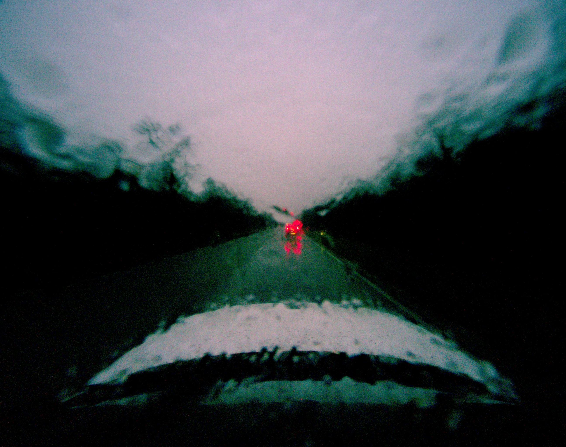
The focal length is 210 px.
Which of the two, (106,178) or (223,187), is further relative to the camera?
(223,187)

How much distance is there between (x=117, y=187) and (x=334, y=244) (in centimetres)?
1482

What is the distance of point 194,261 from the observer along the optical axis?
8.96 meters

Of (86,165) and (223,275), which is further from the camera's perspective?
(86,165)

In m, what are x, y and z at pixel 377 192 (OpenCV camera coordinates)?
(7.50, -2.43, 17.54)

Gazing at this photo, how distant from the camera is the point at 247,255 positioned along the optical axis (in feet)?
34.0

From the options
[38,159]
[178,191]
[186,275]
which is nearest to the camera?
[186,275]

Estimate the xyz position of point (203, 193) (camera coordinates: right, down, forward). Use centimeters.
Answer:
(-1159, -399, 2927)

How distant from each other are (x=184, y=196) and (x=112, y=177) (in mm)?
9221

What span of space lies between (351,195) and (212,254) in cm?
1854

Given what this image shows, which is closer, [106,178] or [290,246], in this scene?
[106,178]

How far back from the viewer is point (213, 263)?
8298 millimetres

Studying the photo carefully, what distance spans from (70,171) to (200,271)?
1063 cm

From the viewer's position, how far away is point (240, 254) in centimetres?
1074

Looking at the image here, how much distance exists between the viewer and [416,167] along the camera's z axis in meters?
12.3

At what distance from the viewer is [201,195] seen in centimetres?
2869

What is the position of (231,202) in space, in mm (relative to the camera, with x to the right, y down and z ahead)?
(-9899, -3418, 37871)

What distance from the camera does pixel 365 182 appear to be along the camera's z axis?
58.4 ft

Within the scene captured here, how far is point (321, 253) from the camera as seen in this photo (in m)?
18.7

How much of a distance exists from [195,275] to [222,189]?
31.5 metres

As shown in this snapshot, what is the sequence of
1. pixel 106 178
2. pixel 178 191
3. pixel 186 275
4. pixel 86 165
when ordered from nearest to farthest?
pixel 186 275 → pixel 86 165 → pixel 106 178 → pixel 178 191

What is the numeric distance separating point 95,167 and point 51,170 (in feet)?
9.80

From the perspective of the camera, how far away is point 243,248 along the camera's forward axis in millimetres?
14001
